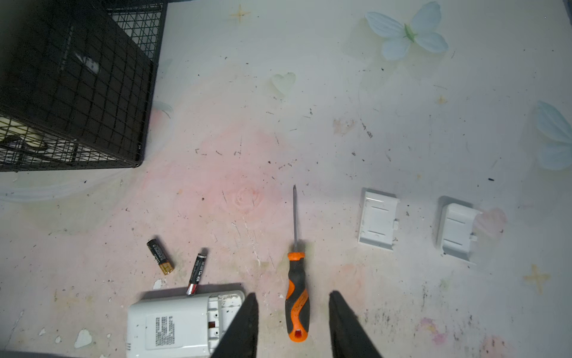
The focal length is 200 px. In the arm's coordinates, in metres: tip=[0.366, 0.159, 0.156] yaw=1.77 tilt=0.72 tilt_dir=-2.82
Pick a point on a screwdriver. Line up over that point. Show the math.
Screwdriver: at (296, 296)
Spot straight below the gripper: (301, 268)
Offset right in the picture ≈ -0.006 m
Offset up in the picture ≈ -0.024 m
Picture right, in the arm's axes = (cos(yaw), sin(yaw)) = (cos(1.77), sin(1.77)) = (-0.198, 0.980)
Picture up, in the arm's axes = (-sin(yaw), cos(yaw)) = (-0.980, -0.198)
Move = offset right × picture right + offset up × picture up = -0.006 × (-0.198, 0.980) + (-0.024) × (-0.980, -0.198) = (0.025, -0.001) m
Goal = tip + move = (0.366, 0.159) + (0.025, -0.001) = (0.391, 0.158) m
Length of the move = √(0.025² + (-0.001)²) = 0.025 m
Already lined up (within 0.02 m)? 0.025 ≥ 0.02, so no
